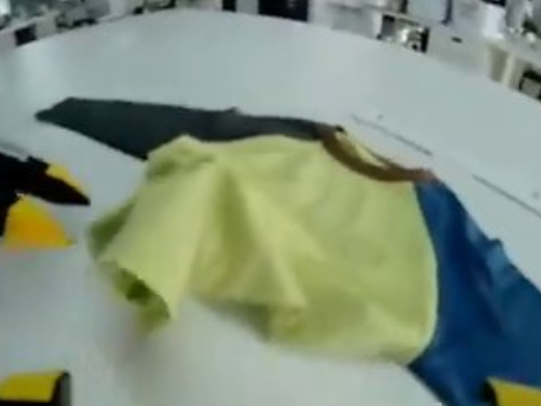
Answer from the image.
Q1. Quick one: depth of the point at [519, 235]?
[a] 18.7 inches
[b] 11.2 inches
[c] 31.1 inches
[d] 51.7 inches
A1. [b] 11.2 inches

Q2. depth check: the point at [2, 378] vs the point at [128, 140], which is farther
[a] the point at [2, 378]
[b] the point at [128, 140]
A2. [b] the point at [128, 140]

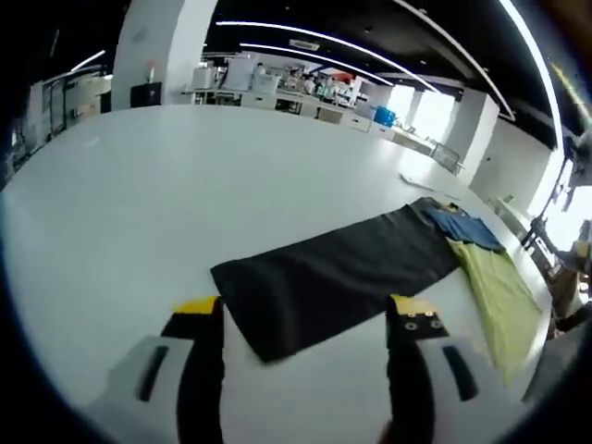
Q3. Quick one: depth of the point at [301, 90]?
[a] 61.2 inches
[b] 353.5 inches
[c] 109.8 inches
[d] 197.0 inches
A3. [d] 197.0 inches

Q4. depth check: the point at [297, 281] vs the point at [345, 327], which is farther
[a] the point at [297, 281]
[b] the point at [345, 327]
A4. [a] the point at [297, 281]

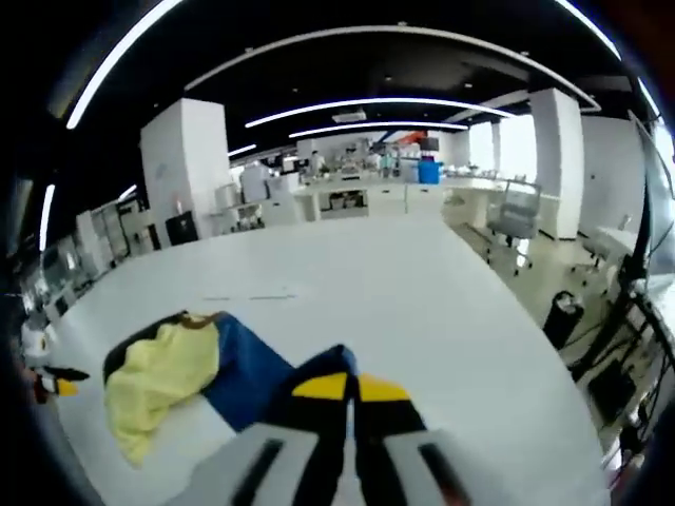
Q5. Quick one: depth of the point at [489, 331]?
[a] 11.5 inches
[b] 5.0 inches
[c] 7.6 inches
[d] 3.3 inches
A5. [a] 11.5 inches

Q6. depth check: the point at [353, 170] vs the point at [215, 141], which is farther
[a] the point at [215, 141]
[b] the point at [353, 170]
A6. [b] the point at [353, 170]

